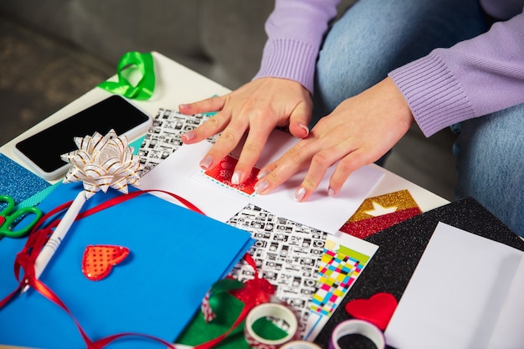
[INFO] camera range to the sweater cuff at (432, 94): 95 centimeters.
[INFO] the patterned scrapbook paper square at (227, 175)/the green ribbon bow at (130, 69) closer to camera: The patterned scrapbook paper square.
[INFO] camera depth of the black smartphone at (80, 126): 97 centimeters.
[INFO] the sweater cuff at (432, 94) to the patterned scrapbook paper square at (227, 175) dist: 24 centimeters.
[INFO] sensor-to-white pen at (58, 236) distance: 83 centimeters.
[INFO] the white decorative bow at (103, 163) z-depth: 87 centimeters.
